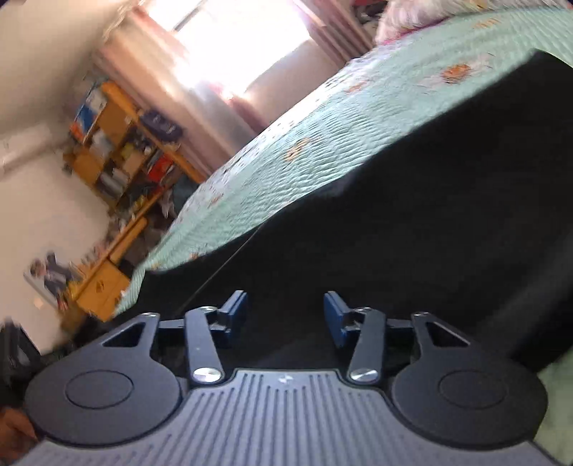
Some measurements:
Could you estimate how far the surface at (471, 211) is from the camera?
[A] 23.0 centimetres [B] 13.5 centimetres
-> B
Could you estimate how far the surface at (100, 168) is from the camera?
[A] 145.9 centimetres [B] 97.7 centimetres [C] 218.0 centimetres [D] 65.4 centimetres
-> C
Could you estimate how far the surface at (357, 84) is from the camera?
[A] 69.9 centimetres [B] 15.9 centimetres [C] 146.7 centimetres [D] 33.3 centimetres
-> A
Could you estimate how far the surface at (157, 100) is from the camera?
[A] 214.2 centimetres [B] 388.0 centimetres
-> A
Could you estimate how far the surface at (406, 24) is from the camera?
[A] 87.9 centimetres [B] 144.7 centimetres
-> A
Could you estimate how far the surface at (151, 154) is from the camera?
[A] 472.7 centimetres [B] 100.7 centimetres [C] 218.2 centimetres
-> C
